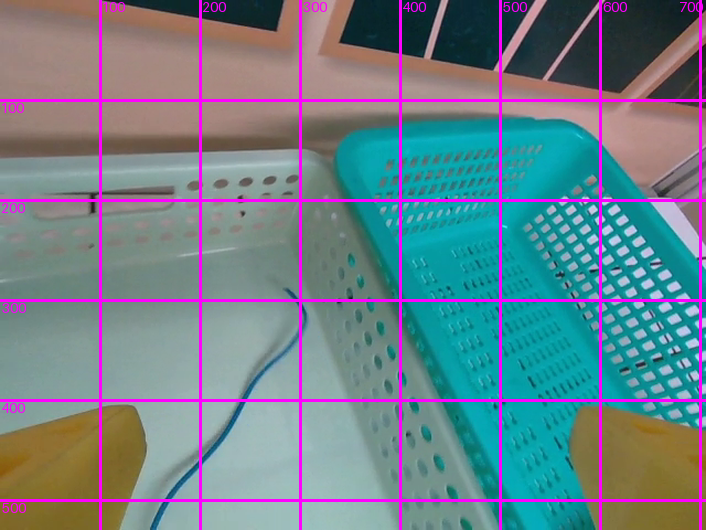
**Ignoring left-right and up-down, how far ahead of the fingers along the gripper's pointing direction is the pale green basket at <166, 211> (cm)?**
Still 17.0 cm.

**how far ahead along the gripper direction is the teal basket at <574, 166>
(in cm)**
About 30.7 cm.

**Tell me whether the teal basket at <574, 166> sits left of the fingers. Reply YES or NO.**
NO.

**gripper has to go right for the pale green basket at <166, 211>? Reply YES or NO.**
NO.

